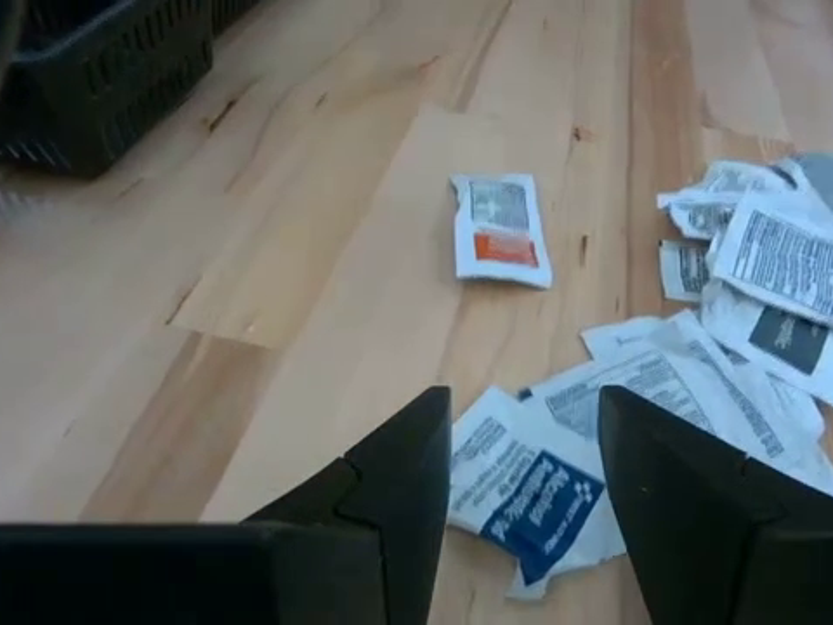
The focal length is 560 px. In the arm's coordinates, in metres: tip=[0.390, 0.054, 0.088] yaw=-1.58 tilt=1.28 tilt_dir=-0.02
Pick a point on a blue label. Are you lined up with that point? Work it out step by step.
Blue label: at (530, 492)
Going straight down, the gripper lands at: (517, 520)
Gap right in the picture ≈ 0.003 m
Gap up in the picture ≈ 0.007 m
Picture right, in the arm's axes = (cos(yaw), sin(yaw)) = (cos(-1.58), sin(-1.58)) = (-0.009, -1.000)
Picture up, in the arm's axes = (-sin(yaw), cos(yaw)) = (1.000, -0.009)
Move = gap right × picture right + gap up × picture up = 0.003 × (-0.009, -1.000) + 0.007 × (1.000, -0.009) = (0.007, -0.003) m
Goal = tip + move = (0.390, 0.054) + (0.007, -0.003) = (0.397, 0.051) m
Distance to move = √(0.007² + (-0.003)²) = 0.008 m
Lined up (within 0.02 m)? 0.008 < 0.02, so yes
